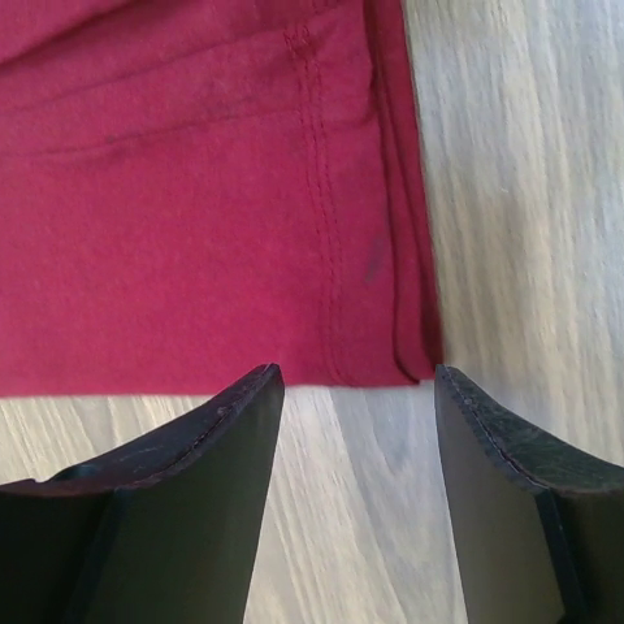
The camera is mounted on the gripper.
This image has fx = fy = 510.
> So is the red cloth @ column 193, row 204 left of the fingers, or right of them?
Left for the red cloth @ column 193, row 204.
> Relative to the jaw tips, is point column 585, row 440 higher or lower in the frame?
Point column 585, row 440 is lower in the frame.
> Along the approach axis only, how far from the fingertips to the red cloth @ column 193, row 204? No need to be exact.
6 centimeters ahead.
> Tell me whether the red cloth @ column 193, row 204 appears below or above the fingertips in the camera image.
In the camera image, the red cloth @ column 193, row 204 is above the fingertips.
